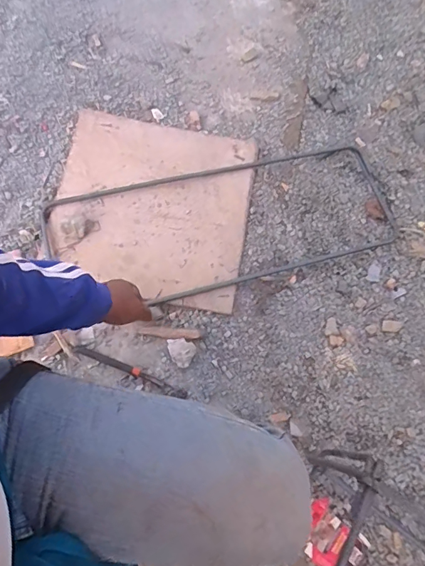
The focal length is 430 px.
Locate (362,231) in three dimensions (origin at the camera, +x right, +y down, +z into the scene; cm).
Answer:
(32.0, -10.9, 92.9)

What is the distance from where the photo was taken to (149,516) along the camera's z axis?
40.0cm

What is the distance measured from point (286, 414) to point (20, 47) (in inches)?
40.57

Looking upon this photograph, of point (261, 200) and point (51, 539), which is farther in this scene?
point (261, 200)

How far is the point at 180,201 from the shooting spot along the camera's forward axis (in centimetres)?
91.2

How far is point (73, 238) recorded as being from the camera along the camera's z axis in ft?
2.810

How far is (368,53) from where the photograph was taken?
3.665 ft

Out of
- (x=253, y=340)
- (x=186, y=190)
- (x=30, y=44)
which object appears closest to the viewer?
(x=253, y=340)

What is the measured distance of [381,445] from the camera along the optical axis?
78.1 centimetres

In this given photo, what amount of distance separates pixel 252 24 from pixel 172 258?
2.348 ft

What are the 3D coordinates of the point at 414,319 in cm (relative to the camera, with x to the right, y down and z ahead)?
(40.1, 7.3, 86.3)

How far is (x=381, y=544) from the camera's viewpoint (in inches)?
28.61

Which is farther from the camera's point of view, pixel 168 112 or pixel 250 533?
pixel 168 112

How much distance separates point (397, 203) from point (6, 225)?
2.722ft

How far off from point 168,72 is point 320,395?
828 mm

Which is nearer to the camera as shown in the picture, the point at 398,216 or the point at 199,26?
the point at 398,216

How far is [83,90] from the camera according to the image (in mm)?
1012

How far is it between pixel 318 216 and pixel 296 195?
0.228ft

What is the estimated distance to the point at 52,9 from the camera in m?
1.103

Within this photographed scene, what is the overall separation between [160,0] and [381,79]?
2.003ft

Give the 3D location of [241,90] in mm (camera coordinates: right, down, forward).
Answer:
(69, -469, 1056)

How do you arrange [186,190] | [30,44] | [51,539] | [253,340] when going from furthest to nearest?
[30,44] → [186,190] → [253,340] → [51,539]

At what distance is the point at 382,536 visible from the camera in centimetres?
73.0
